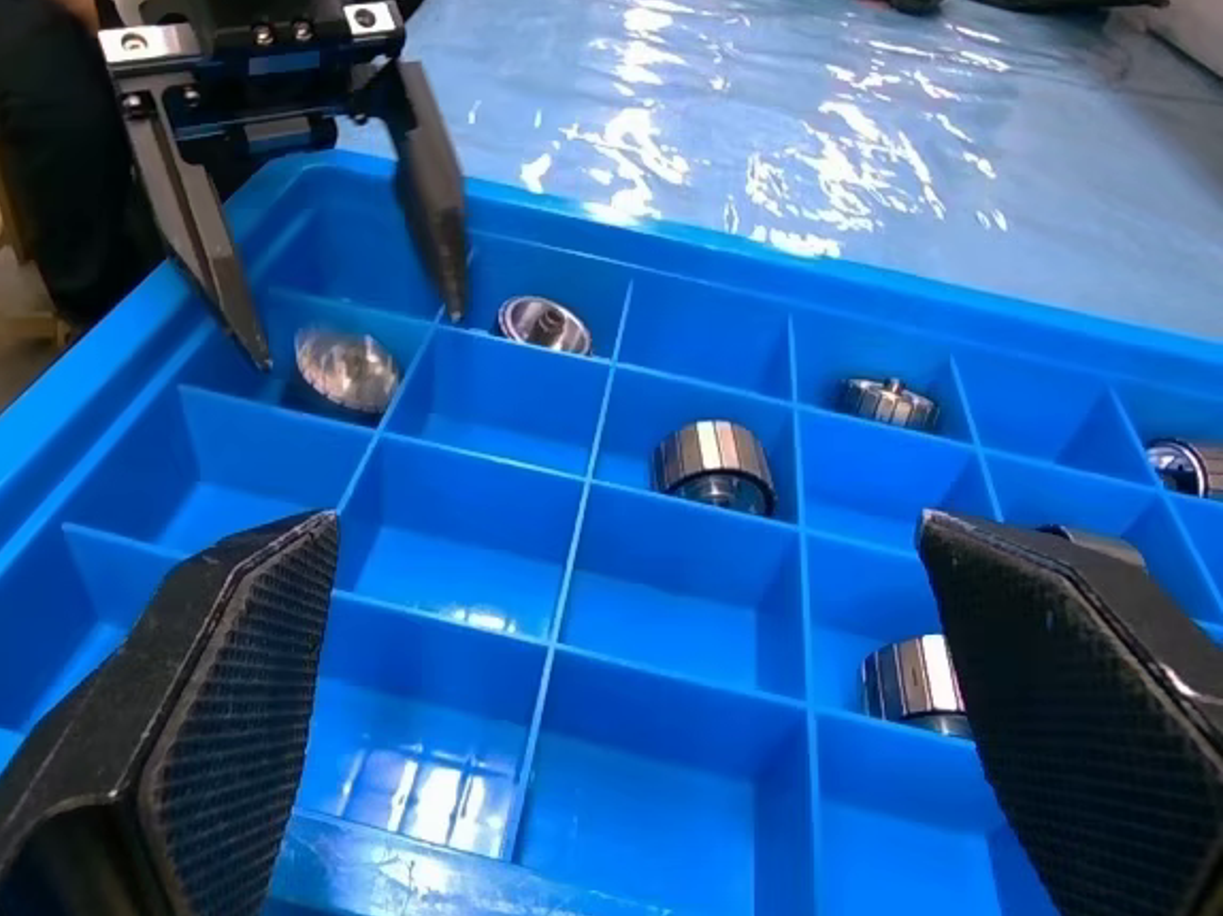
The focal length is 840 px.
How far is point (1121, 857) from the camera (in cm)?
6.6
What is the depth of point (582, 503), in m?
0.210
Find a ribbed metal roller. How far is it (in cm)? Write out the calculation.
Location: (708, 463)
Edges: (658, 450), (770, 474)
Apparent size = √((770 - 658)² + (474 - 450)²) = 115 px
Real size ≈ 3.2 cm
Distance from the camera = focal length · real size / apparent size = 840 · 3.2 / 115 = 23.4 cm
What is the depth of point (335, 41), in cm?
23.1
